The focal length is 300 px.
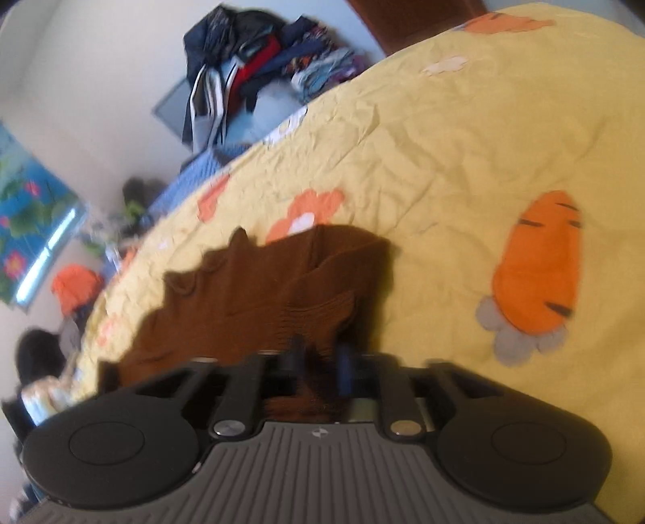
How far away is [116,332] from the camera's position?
0.488m

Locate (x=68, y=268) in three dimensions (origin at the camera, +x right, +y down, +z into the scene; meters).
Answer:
(-1.386, -0.019, 1.215)

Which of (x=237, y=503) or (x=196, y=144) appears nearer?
(x=237, y=503)

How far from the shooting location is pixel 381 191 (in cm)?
21.9

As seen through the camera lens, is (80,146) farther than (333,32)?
Yes

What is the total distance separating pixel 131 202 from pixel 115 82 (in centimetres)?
111.3

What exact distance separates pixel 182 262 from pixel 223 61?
1587 millimetres

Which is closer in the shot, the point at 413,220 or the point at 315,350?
the point at 315,350

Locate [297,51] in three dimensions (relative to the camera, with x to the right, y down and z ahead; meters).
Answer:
(-0.139, -1.305, 1.423)

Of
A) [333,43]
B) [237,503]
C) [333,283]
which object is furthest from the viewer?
[333,43]

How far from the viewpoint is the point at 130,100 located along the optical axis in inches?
72.19

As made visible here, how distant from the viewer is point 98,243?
1.907 m

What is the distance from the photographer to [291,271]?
220 millimetres

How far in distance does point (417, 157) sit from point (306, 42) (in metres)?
1.783

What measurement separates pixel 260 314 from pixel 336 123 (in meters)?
0.269

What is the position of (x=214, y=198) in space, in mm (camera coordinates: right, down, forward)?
(-189, -131, 498)

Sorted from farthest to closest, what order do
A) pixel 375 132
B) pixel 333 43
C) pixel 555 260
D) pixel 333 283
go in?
pixel 333 43, pixel 375 132, pixel 333 283, pixel 555 260

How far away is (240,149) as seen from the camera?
894 mm

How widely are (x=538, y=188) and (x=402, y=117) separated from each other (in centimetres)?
17.3

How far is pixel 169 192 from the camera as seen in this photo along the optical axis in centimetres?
90.4

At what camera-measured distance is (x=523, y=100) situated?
0.168m

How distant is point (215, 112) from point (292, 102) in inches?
18.03

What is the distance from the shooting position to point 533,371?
94 mm
